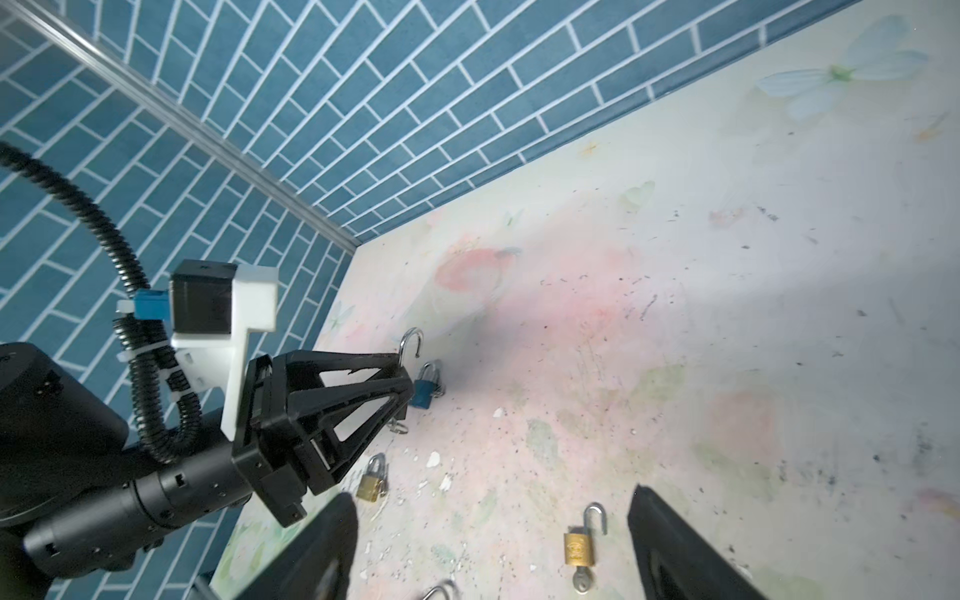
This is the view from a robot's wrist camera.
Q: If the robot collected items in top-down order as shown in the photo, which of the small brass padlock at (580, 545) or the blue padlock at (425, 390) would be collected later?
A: The small brass padlock.
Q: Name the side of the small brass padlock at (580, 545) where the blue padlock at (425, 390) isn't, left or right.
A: Right.
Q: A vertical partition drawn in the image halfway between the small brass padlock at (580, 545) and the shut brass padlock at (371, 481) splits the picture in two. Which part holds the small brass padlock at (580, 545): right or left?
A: Right.
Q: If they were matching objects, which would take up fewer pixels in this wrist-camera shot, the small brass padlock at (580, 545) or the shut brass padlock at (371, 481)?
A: The shut brass padlock.
